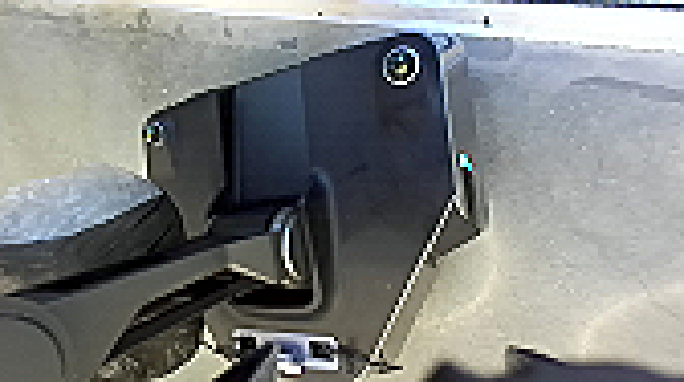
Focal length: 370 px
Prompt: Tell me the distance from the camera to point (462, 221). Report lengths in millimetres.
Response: 534 mm

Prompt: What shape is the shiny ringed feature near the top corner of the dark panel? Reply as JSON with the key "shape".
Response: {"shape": "circle"}

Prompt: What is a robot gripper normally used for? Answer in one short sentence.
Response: It is normally used to grasp and hold objects.

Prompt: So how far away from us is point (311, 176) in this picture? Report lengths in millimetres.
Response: 609 mm

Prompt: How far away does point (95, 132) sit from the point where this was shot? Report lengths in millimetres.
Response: 1184 mm

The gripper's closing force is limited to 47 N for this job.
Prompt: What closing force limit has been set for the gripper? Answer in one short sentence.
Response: The gripper's closing force is limited to 47 N.

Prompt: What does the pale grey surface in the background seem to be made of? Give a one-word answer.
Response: Concrete

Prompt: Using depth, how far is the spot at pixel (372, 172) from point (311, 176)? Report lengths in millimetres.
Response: 111 mm

